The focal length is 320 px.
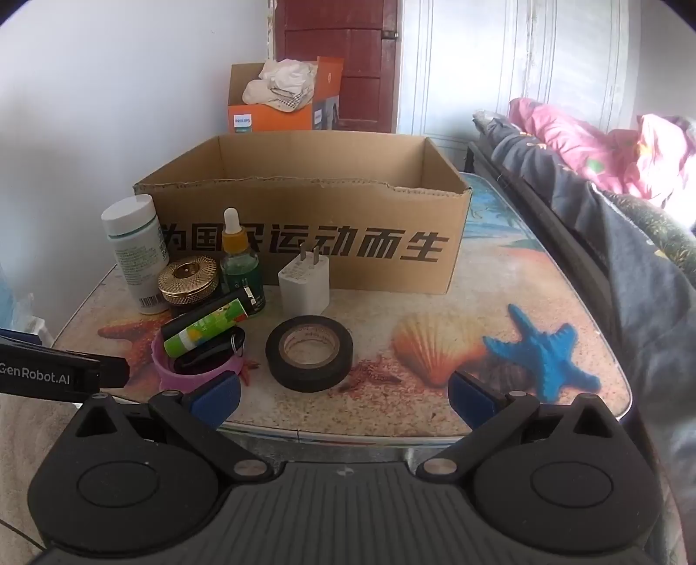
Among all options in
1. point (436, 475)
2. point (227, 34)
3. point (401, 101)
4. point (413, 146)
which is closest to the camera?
point (436, 475)

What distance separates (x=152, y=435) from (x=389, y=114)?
6.966ft

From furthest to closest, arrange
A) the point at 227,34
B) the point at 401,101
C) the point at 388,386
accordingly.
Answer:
the point at 401,101
the point at 227,34
the point at 388,386

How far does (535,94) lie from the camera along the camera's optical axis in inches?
59.30

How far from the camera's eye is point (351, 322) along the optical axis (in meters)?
0.27

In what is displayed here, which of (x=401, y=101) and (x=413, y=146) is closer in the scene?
(x=413, y=146)

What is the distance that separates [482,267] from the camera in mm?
345

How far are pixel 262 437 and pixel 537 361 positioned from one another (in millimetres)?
226

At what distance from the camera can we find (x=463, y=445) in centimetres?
6.1

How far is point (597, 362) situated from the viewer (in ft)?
0.77

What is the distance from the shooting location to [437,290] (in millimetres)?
301

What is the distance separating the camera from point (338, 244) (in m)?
0.27

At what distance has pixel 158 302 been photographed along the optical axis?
268 mm

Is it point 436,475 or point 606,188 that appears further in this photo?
point 606,188

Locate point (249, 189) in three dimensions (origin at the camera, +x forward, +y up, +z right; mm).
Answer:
(242, 86, -76)

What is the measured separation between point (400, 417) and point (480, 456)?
156 millimetres

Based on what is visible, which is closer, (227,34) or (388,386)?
(388,386)

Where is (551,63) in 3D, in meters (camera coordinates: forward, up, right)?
(1.334, 1.475, 1.300)

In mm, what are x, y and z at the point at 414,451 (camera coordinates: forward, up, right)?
(185, -97, 44)

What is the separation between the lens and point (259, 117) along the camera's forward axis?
121.8 cm

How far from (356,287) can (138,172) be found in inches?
39.39

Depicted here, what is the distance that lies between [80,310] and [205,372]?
0.710 feet

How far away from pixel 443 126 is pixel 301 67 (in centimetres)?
99.6
